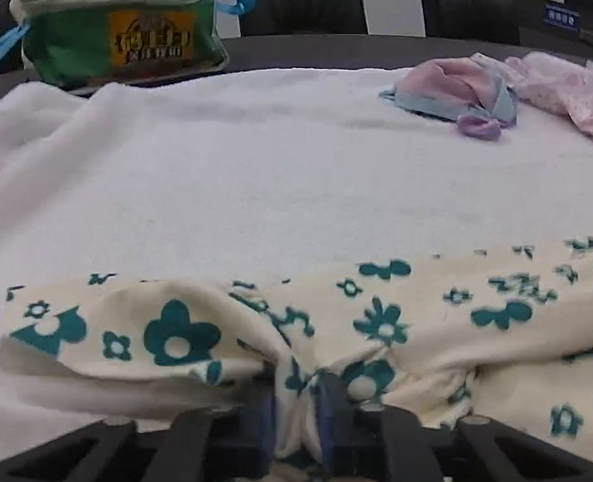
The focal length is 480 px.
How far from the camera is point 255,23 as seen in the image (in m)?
1.60

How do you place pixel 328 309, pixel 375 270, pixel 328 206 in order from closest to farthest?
1. pixel 328 309
2. pixel 375 270
3. pixel 328 206

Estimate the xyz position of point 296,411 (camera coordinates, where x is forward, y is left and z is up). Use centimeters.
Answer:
(14.4, 0.0, -5.4)

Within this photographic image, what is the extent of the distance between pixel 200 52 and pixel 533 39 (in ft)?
7.84

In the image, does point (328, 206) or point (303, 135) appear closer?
point (328, 206)

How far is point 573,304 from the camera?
0.649ft

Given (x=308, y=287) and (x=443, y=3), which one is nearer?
(x=308, y=287)

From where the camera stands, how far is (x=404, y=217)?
0.32 metres

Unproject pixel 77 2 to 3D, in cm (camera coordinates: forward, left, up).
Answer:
(55.5, 30.3, 33.9)

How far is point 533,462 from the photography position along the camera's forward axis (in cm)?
7.6

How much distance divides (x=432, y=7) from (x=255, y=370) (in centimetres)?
186.3

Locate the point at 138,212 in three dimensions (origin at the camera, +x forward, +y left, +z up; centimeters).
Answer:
(31.2, 10.7, 2.0)

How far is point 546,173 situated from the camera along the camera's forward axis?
40.8cm

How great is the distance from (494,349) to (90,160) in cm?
34.3

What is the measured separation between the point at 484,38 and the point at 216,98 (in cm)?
161.9

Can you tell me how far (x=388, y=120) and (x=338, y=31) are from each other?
1.37 m

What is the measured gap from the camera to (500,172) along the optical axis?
39.7 centimetres

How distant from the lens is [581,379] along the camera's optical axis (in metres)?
0.18

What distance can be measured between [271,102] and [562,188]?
0.31 m

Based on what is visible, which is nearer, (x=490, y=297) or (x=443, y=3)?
(x=490, y=297)

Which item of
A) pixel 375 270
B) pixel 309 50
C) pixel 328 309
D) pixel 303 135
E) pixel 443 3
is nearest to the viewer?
pixel 328 309

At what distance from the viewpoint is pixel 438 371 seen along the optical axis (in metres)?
0.17

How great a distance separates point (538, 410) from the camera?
15.9cm
